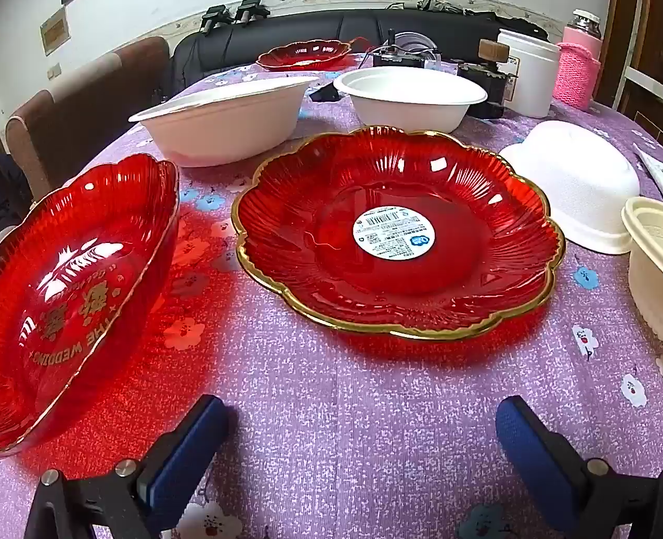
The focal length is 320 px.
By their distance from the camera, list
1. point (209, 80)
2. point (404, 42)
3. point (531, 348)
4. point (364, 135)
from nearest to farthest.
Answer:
point (531, 348), point (364, 135), point (404, 42), point (209, 80)

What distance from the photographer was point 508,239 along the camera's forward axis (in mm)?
145

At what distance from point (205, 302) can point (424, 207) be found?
0.128 metres

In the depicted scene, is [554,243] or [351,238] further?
[351,238]

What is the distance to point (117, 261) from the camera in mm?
164

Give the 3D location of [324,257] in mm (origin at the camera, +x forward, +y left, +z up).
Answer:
(154, 4, 6)

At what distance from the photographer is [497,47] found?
238 millimetres

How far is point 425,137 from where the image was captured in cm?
18.8

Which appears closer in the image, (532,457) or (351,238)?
(532,457)

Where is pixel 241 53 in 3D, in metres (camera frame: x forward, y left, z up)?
(1.146, 0.415, 0.961)

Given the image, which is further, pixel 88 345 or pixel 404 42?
pixel 404 42

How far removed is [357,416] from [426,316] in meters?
0.044

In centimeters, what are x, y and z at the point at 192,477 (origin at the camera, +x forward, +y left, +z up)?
(7.4, 4.3, -5.9)

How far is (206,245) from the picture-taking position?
173mm

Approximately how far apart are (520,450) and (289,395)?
84 millimetres

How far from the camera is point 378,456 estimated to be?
0.095 m

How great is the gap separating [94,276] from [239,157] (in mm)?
123

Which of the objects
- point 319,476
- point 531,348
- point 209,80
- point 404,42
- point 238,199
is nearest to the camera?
point 319,476

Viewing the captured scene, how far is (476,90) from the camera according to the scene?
0.227 m

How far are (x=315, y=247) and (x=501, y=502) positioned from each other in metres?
0.137

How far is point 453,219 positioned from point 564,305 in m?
0.076

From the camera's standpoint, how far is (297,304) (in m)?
0.106

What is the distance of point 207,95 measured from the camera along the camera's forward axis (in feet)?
0.860
